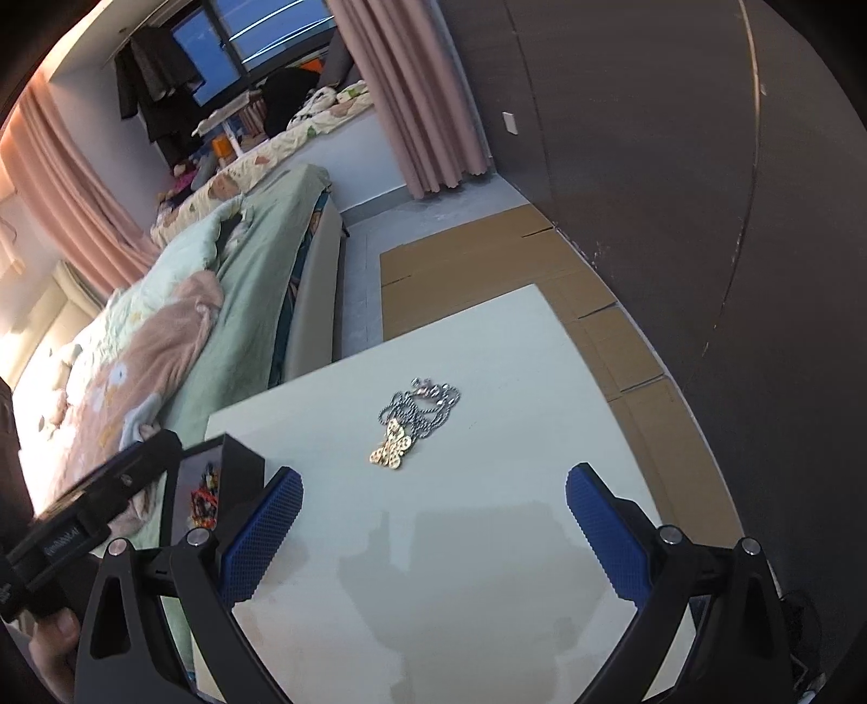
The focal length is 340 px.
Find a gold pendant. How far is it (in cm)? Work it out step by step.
Position in the image: (395, 443)
Opposite edges: (382, 465), (402, 427)
Span in the image = sqrt((402 - 382)**2 + (465 - 427)**2) = 43 px
Real span ~ 3.6 cm
Depth = focal length * real span / span in the image = 340 * 3.6 / 43 = 28.5 cm
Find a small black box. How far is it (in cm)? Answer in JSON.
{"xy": [224, 475], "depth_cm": 24.2}
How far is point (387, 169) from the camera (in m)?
1.49
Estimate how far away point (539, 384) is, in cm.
25.9
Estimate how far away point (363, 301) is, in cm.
120.2
